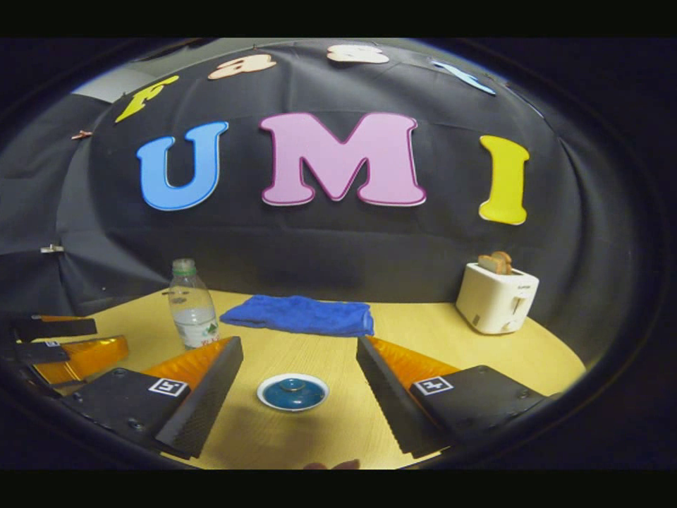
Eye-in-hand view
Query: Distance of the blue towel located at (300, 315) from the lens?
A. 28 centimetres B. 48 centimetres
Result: B
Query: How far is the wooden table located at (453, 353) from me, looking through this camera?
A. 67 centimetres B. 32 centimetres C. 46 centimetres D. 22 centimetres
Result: B
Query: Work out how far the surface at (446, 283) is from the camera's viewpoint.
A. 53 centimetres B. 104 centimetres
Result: A
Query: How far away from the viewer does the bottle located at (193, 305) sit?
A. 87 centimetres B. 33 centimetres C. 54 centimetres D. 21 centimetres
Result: D
